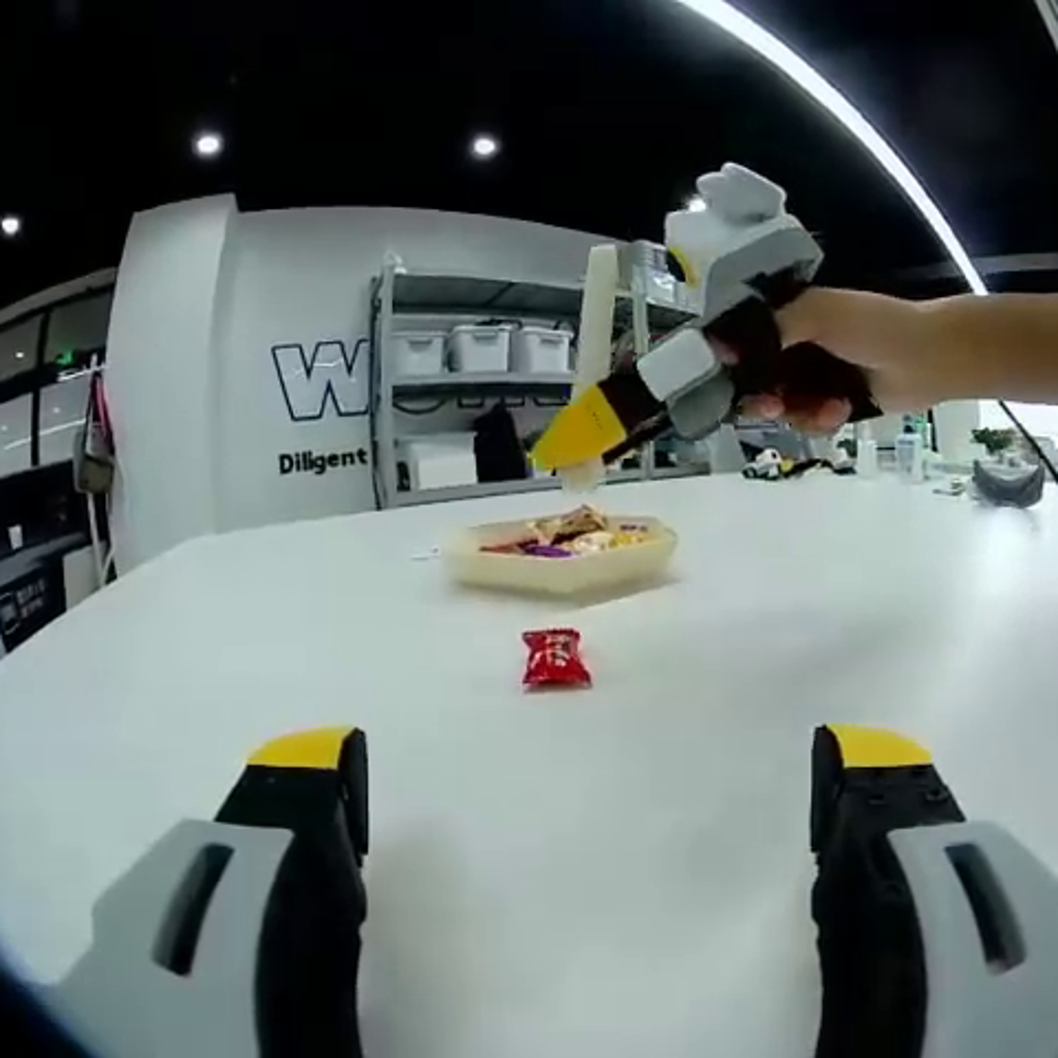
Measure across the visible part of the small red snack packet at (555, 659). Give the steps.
Actual span ≈ 2.7 cm
Edge pixels: (527, 659), (583, 659)
Span in pixels = 583 − 527 = 56 px
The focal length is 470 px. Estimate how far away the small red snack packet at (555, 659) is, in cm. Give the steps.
Depth = focal length × actual span ÷ span in pixels = 470 × 2.7 ÷ 56 = 22.7 cm
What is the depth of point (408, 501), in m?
2.134
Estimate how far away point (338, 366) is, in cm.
229.7
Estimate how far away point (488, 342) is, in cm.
216.6
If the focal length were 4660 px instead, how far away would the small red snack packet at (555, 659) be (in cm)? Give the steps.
Depth = focal length × actual span ÷ span in pixels = 4660 × 2.7 ÷ 56 = 224.7 cm
